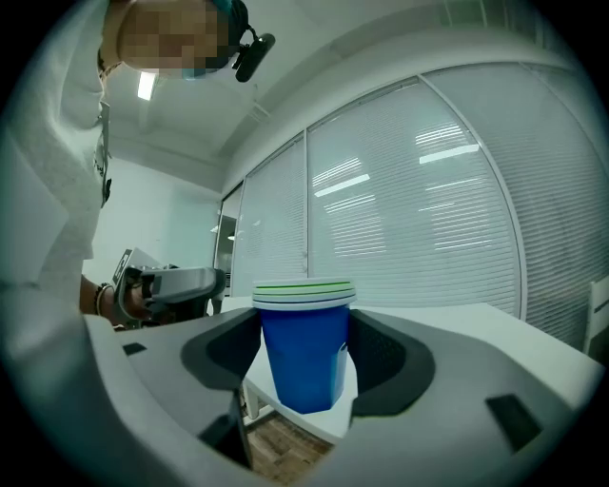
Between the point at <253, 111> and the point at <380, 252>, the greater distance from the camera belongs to the point at <253, 111>.
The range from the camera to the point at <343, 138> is 909 mm.
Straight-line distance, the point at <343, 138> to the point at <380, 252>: 853 mm.
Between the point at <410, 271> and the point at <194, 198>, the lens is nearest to the point at <410, 271>.
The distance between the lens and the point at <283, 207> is 1185 mm.
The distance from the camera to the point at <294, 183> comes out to 1155 mm.
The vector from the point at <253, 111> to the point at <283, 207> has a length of 1810 mm.
